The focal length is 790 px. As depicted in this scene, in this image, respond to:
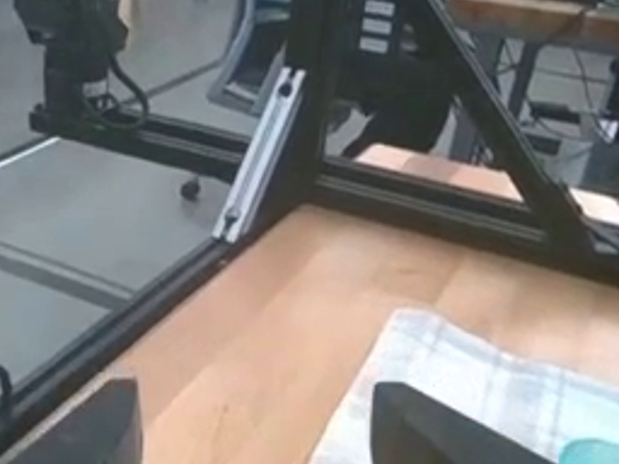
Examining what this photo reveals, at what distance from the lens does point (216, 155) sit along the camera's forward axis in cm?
71.0

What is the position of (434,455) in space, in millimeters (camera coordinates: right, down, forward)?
(13, 24, 85)

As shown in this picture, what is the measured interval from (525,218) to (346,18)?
207 mm

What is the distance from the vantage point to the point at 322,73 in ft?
2.095

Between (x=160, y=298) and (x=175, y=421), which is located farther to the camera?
(x=160, y=298)

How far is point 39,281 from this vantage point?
6.957 feet

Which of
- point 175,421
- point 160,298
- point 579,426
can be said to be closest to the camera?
point 175,421

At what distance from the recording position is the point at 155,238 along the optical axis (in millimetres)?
2451

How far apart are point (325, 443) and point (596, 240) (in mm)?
323

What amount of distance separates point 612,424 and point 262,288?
22.5cm

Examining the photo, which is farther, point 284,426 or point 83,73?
point 83,73

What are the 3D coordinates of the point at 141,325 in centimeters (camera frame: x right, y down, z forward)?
(-10.4, 5.7, 47.3)

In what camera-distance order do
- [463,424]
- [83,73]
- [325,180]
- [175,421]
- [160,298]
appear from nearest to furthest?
[463,424] → [175,421] → [160,298] → [325,180] → [83,73]

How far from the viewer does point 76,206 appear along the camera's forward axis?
260.9 cm

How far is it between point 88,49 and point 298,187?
0.247 m

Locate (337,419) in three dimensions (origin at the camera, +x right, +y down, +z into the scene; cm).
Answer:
(1.3, 9.7, 40.9)

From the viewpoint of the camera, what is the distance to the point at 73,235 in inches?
94.26

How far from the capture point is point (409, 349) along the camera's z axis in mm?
481

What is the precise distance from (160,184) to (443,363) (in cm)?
248.1

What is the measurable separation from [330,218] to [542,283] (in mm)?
169

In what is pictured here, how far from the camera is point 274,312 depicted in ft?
1.692

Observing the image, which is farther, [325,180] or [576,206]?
[325,180]

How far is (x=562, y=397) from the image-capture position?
47.0 cm
